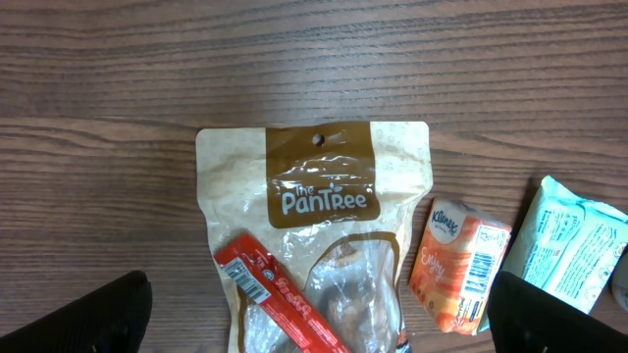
Q: Compared with the orange tissue pack located at (465,236), which side edge of the frame is the tan PanTree snack pouch located at (317,187) closer to, right or left?
A: left B: right
A: A
Q: Horizontally in the camera view, the space between the tan PanTree snack pouch located at (317,187) and the orange tissue pack located at (465,236) lies on which side of the orange tissue pack located at (465,236), left or right?
A: right B: left
A: B
